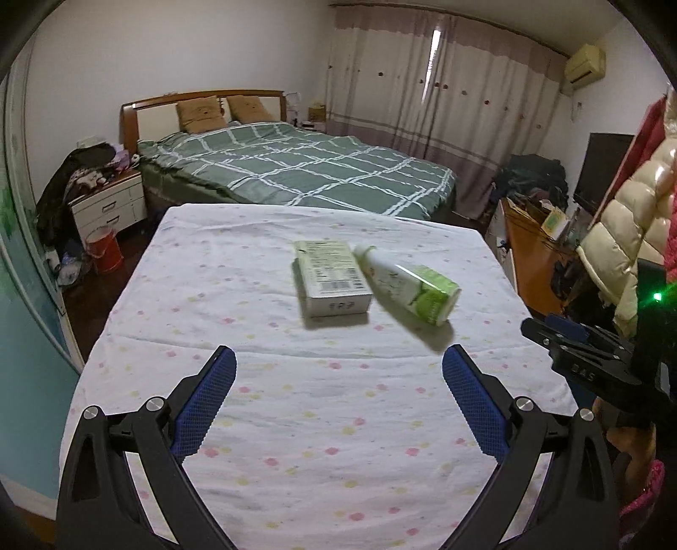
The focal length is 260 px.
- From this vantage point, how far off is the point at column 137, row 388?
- 0.179 meters
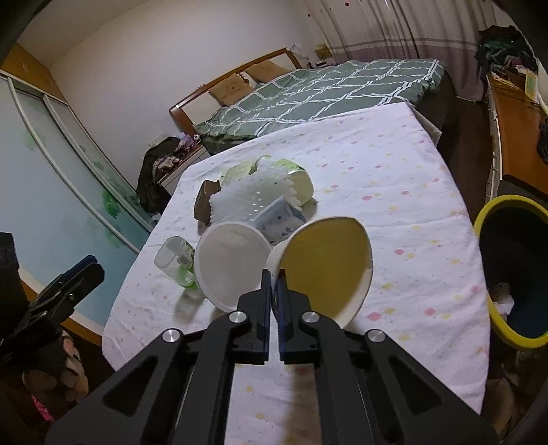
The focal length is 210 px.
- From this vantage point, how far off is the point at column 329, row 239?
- 0.139 meters
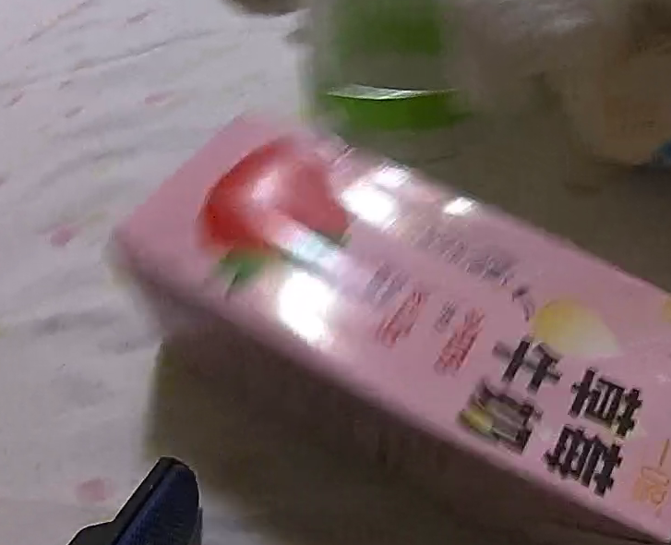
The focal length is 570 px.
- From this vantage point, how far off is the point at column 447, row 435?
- 0.089 meters
